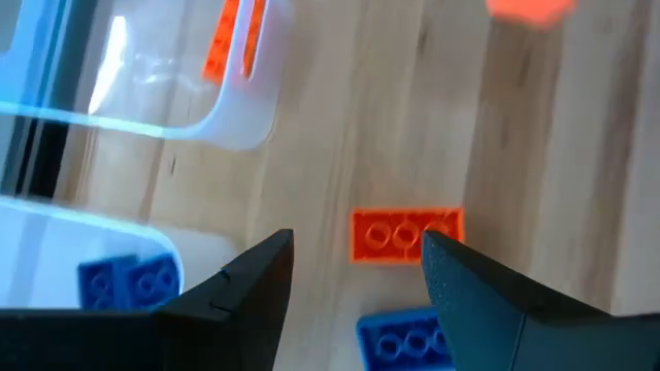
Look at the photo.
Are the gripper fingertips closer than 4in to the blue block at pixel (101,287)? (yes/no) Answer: no
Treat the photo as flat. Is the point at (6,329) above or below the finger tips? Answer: The point at (6,329) appears below the finger tips in the photo.
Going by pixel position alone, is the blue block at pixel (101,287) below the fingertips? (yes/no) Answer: Yes.
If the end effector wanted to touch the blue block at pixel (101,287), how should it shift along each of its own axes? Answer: Using the gripper's own axes, the move from the fingertips to the blue block at pixel (101,287) is 17.0cm to the left, 8.7cm down and 9.4cm forward.
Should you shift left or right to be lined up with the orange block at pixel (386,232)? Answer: Looks like right.
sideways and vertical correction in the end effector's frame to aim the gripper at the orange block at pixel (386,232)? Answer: The gripper should go 2.2cm to the right and 3.7cm down.
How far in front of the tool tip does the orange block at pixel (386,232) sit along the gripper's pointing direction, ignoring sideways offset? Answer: Around 8.1cm to go.
